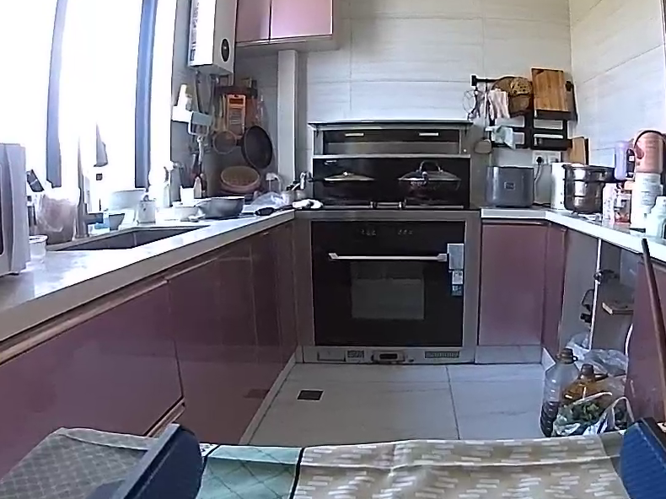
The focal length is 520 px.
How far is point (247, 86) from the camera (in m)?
2.814
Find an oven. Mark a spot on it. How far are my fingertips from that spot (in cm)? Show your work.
Where the fingertips would meet: pixel (408, 414), depth ≈ 13.1 cm
Oven: pixel (394, 282), depth ≈ 256.3 cm
Forward = object depth - fingertip depth = 256.3 - 13.1 = 243.2 cm
Right of the fingertips ≈ -7.3 cm
Down from the fingertips ≈ -1.5 cm
Total distance = √(forward² + right² + down²) = √(243.2² + (-7.3)² + (-1.5)²) = 243.3 cm
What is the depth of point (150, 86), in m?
2.170
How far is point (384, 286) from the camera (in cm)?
256.8
